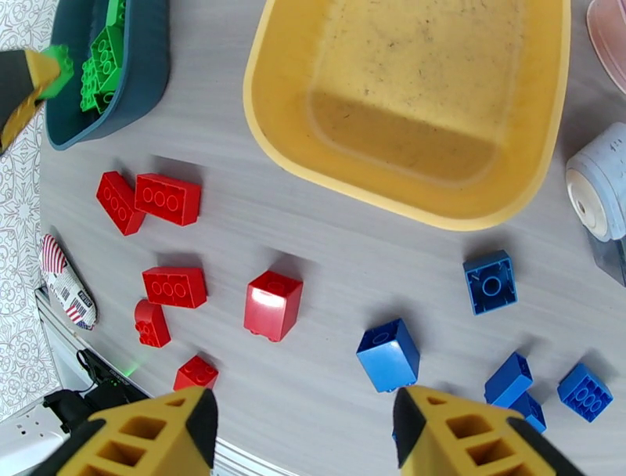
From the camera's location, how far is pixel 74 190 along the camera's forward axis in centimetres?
34.0

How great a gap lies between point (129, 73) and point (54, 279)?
33.6 centimetres

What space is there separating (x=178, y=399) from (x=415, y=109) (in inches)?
7.79

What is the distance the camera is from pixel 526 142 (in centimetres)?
14.0

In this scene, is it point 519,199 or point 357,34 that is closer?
point 519,199

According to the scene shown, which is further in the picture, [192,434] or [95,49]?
[95,49]

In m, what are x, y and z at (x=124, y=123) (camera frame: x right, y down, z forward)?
(-0.171, -0.110, 0.252)

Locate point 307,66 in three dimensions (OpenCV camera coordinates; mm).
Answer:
(-2, -117, 198)

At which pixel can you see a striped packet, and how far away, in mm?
(66, 286), 356 mm

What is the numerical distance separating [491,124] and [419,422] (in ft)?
0.586

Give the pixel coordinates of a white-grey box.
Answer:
(599, 191)

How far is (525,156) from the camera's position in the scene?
138 millimetres

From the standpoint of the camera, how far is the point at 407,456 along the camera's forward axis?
7.5 cm

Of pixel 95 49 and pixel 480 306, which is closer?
pixel 480 306

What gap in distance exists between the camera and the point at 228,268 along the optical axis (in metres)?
0.273

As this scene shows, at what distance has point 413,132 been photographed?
0.634 feet

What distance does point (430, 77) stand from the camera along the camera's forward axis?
18.0 cm

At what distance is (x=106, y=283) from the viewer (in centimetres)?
35.1

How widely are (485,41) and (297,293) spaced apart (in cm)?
22.5
